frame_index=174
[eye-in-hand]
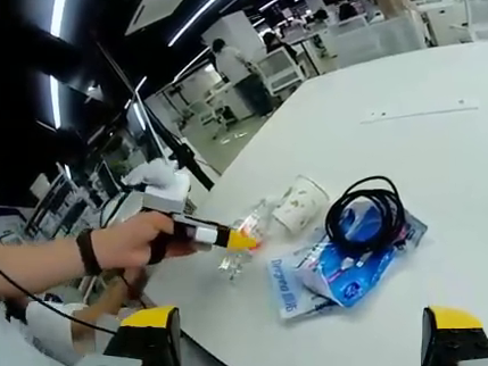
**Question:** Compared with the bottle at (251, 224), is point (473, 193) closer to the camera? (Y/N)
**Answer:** Y

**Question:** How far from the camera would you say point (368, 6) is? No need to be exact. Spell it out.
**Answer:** Two hundred thirty-four centimetres

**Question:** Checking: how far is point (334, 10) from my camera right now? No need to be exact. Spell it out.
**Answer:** Two hundred fifty-two centimetres

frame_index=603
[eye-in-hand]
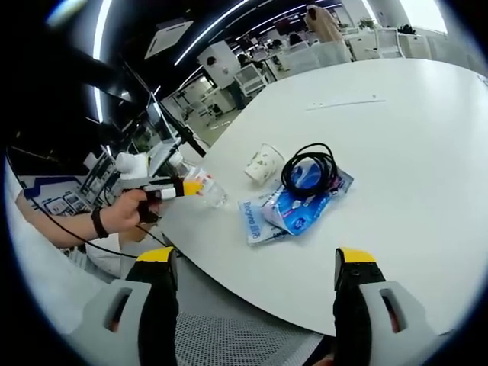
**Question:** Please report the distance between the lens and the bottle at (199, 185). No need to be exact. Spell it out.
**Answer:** Thirty-five centimetres

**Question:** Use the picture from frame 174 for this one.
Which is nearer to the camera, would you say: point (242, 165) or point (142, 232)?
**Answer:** Point (142, 232)

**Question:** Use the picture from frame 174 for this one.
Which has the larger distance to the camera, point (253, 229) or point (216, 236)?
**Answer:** Point (253, 229)

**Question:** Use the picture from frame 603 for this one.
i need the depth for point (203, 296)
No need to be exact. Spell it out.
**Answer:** Twenty-five centimetres

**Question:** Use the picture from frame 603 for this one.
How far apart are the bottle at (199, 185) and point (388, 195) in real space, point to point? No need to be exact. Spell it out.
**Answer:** Thirty-seven centimetres

